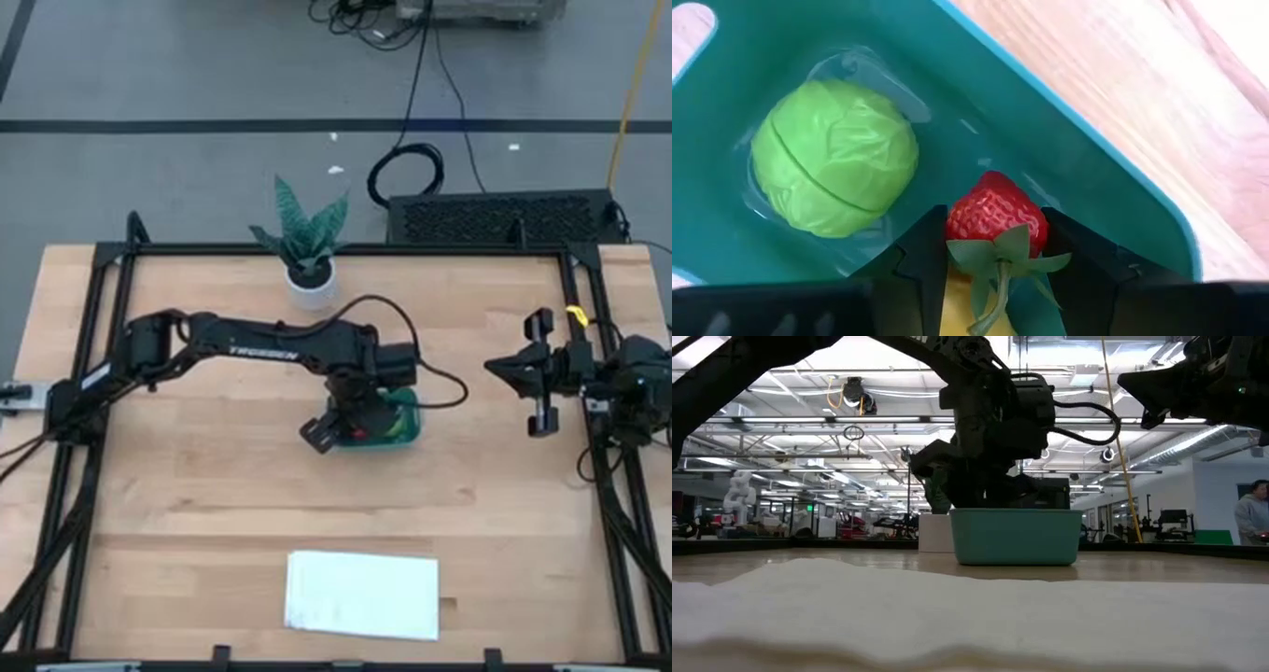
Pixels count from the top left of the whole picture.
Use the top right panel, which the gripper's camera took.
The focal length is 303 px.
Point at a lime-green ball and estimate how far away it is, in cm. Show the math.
Pixel: (836, 155)
Edges: (780, 216), (884, 97)
Span in pixels = sqrt((884 - 780)**2 + (216 - 97)**2) = 158 px
Real span ~ 4.8 cm
Distance = focal length * real span / span in pixels = 303 * 4.8 / 158 = 9.2 cm
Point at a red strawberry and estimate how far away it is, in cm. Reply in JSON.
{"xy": [995, 210], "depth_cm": 8.3}
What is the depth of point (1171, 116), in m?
0.14
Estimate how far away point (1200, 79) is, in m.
0.14
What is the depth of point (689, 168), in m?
0.10
